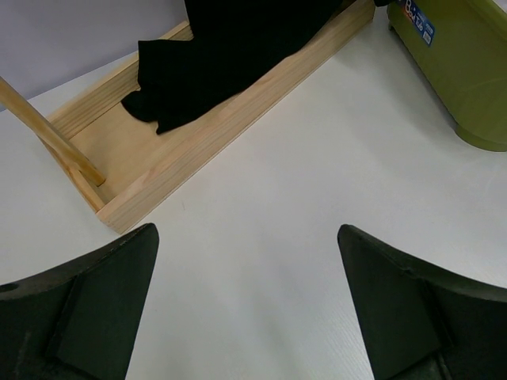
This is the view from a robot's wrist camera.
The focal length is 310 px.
(1) Along the tool's pointing axis, how far past the tip is the green bin near (467, 88), in inches? Use a full sentence.
Solution: Only counting the approach direction, the green bin near (467, 88) is forward of the fingertip plane by 10.0 inches.
(2) How distant is the blue label near (420, 19) from the gripper fingertips, in inches? Use a full sentence.
Solution: The straight-line distance between the gripper tips and the blue label near (420, 19) is 17.3 inches.
(3) For the next grasp on the green bin near (467, 88), shift left or shift right? Use a full sentence.
Solution: Measured against the claw, the green bin near (467, 88) lies right.
